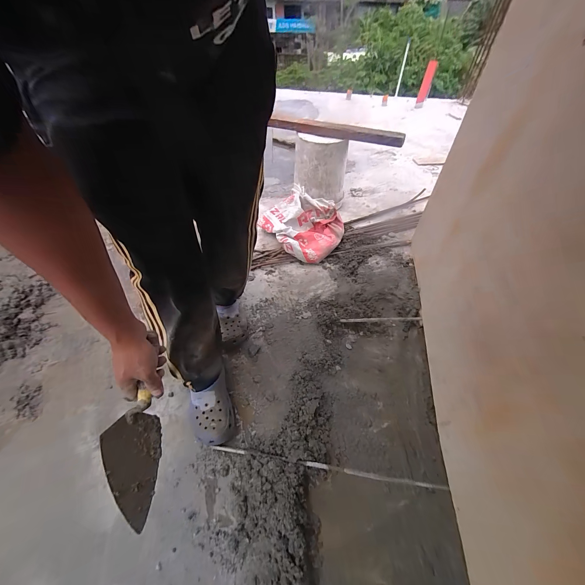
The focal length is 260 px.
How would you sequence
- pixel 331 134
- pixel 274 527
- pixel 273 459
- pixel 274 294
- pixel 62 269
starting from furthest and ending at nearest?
pixel 331 134
pixel 274 294
pixel 273 459
pixel 274 527
pixel 62 269

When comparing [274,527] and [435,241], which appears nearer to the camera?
[274,527]

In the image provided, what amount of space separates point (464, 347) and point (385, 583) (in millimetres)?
537

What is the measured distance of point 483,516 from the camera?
462mm

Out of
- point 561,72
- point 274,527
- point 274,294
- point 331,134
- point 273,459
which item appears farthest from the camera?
point 331,134

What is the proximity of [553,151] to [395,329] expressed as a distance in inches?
25.28

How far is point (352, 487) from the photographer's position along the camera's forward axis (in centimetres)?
65.9

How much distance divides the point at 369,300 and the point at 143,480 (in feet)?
2.90

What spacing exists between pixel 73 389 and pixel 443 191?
4.356 ft

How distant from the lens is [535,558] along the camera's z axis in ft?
1.22

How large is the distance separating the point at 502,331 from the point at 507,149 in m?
0.40

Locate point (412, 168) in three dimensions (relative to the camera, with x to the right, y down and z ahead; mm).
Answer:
(817, -850, 1748)

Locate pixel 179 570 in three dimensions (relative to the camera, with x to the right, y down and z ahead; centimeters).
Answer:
(-24.4, 60.0, 55.4)

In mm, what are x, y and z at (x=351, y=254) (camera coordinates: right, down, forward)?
(278, -179, 1203)

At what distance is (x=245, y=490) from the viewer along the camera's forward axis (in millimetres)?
641

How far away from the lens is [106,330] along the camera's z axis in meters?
0.38

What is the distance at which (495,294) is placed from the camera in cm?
52.2

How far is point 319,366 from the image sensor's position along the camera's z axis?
0.85 meters

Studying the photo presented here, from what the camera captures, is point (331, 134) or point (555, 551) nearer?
point (555, 551)

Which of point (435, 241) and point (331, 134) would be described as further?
point (331, 134)

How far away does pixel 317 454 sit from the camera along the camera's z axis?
0.67m

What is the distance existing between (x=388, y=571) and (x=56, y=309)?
1.30 metres

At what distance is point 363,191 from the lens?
61.81 inches
